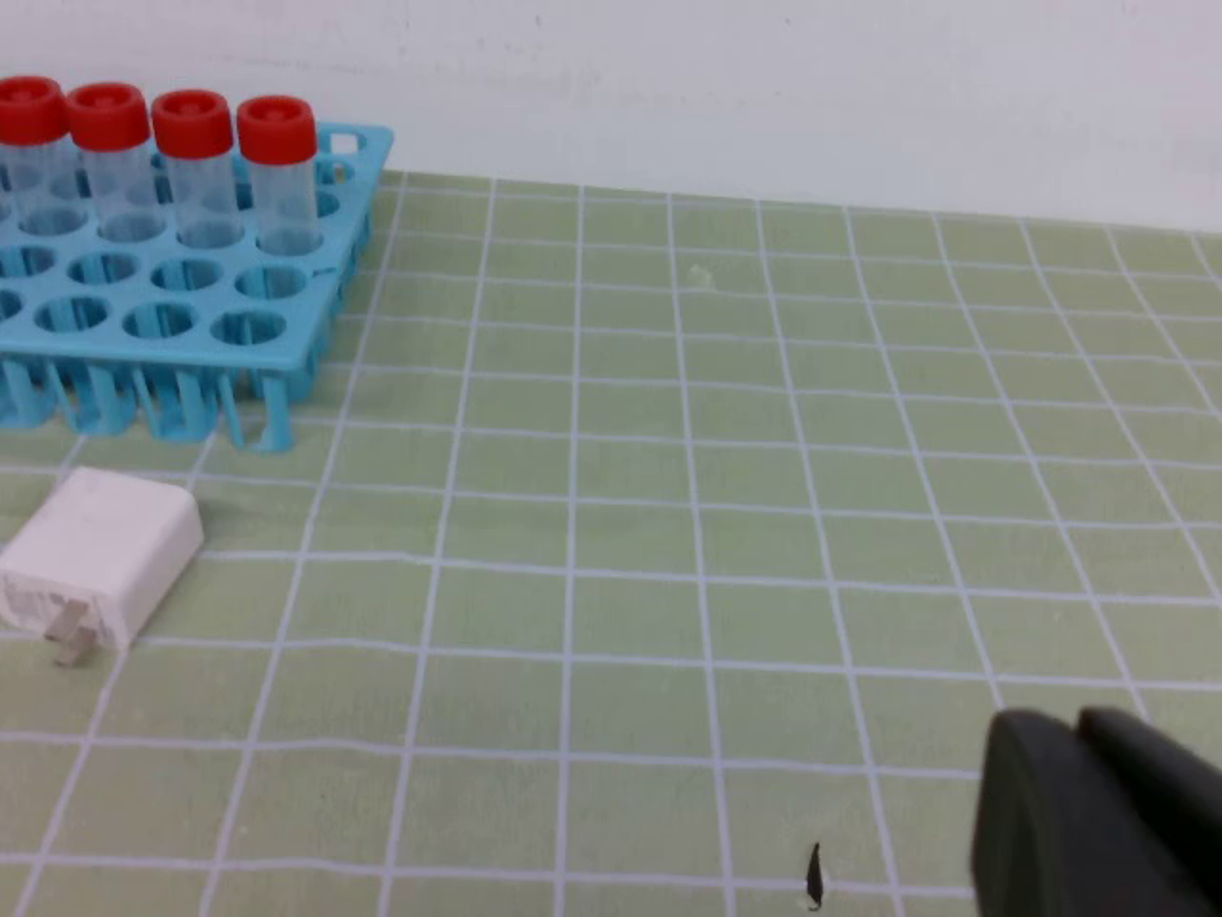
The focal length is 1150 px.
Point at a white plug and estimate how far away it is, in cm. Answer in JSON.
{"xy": [107, 554], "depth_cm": 38.1}
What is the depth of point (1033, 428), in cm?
52.3
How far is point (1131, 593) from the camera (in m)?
0.446
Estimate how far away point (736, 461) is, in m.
0.489
